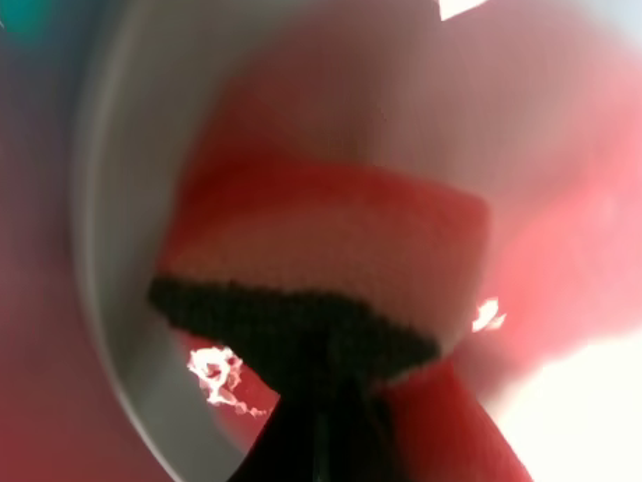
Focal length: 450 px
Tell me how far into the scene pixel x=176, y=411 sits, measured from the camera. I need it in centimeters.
about 11.6 centimeters
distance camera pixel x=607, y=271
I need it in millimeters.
about 95 millimeters
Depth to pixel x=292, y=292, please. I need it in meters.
about 0.084 meters
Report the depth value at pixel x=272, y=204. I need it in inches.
about 3.3 inches
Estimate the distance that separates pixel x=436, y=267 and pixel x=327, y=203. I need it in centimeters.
about 2.5 centimeters
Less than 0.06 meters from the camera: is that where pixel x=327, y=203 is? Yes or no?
no
